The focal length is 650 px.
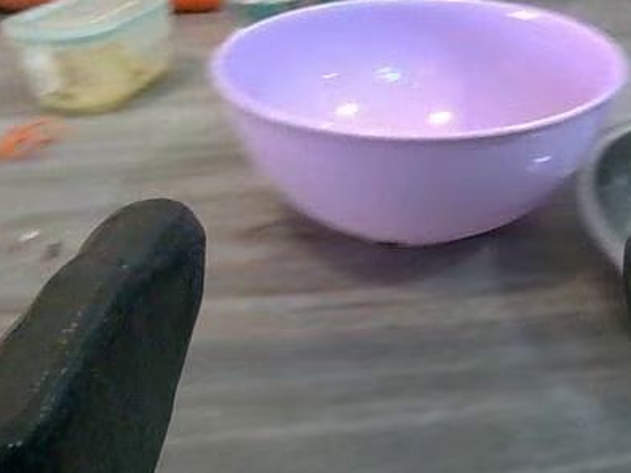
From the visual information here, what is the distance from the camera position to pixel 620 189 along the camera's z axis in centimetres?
20.1

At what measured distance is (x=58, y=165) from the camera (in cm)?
29.4

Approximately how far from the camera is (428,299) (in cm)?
20.2

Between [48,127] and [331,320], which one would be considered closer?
[331,320]

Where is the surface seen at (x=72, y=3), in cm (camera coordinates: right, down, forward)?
(-12.8, -12.4, 35.4)

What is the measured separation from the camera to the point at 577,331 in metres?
0.18

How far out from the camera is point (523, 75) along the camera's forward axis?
0.24m

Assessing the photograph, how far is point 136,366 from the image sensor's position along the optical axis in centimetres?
7.6

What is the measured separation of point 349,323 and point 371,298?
1.3 centimetres

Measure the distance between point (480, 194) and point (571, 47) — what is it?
89mm

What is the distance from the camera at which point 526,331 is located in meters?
0.19

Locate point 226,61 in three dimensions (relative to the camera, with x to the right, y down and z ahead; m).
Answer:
(-0.030, -0.059, 0.222)

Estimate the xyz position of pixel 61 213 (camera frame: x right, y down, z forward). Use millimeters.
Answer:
(-97, -9, 261)

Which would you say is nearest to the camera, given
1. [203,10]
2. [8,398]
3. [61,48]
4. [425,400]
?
[8,398]

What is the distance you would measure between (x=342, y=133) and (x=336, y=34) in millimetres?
101

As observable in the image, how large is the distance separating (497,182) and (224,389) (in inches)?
3.67

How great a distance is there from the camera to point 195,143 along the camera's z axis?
0.994 ft

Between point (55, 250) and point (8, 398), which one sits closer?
point (8, 398)

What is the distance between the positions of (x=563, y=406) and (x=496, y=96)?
0.435 ft

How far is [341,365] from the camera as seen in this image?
18.4 centimetres

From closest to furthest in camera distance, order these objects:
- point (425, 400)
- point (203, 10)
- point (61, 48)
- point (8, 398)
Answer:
point (8, 398)
point (425, 400)
point (61, 48)
point (203, 10)

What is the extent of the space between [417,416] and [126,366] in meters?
0.11

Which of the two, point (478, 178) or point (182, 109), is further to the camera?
point (182, 109)
